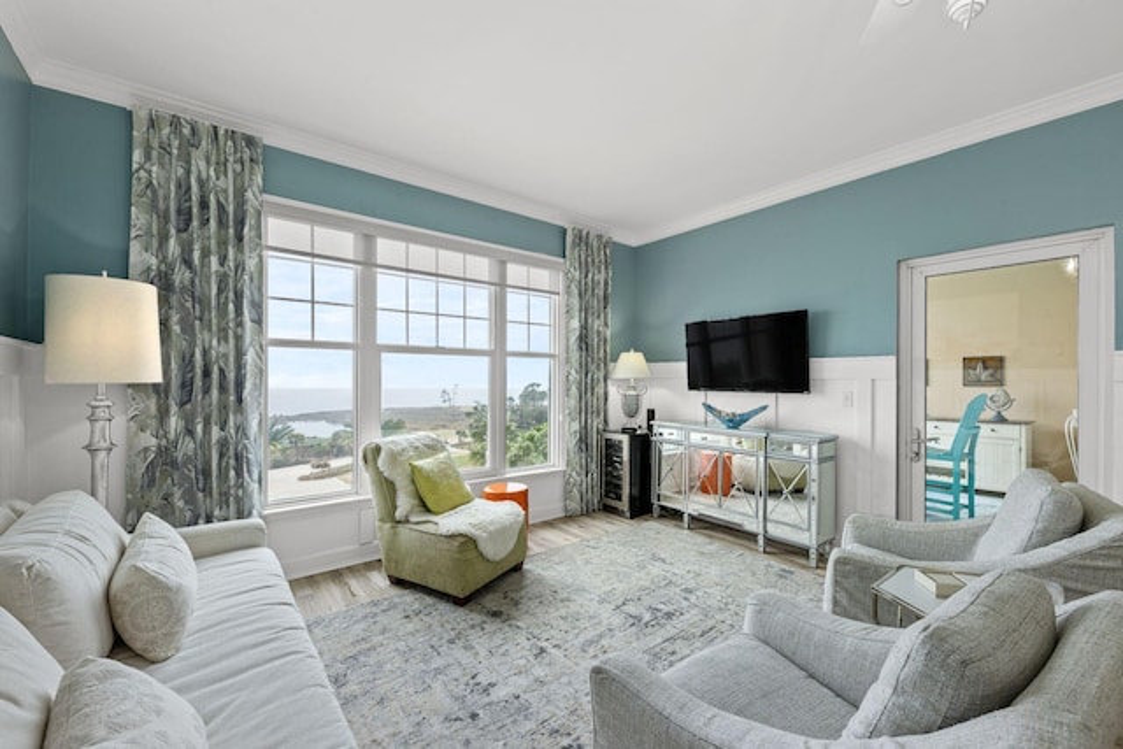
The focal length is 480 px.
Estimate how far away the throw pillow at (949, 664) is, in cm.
82.4
